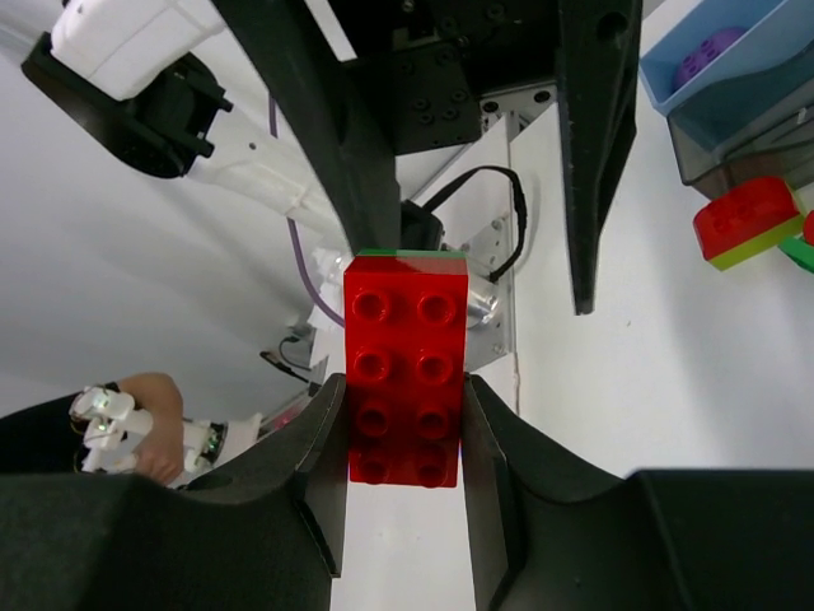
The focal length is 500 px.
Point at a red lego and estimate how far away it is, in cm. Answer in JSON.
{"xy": [405, 298], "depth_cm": 12.7}
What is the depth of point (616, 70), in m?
0.132
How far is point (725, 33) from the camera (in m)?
0.403
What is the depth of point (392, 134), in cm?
20.4
